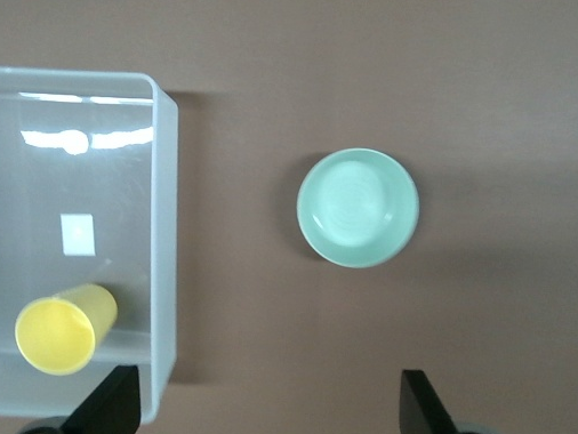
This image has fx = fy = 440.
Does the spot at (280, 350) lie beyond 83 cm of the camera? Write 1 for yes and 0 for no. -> 0
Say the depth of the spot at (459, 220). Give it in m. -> About 0.485 m
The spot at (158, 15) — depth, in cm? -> About 46.2 cm
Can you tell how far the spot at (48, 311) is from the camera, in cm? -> About 44.7 cm
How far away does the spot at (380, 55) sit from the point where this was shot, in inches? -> About 18.2 in
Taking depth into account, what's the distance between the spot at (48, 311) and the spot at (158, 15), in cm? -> About 32.2 cm
